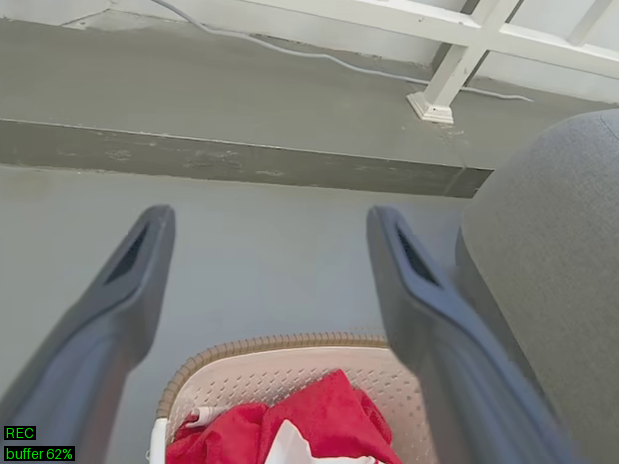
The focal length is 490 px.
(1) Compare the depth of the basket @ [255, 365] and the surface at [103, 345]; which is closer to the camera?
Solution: The surface at [103, 345].
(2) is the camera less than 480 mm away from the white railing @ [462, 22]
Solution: No.
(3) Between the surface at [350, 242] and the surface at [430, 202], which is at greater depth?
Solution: The surface at [430, 202].
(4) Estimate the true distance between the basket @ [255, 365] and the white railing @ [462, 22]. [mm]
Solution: Approximately 630 mm.
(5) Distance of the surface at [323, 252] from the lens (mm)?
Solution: Approximately 684 mm.
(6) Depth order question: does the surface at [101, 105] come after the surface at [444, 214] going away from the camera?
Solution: No.
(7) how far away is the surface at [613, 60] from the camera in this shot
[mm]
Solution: Approximately 898 mm.
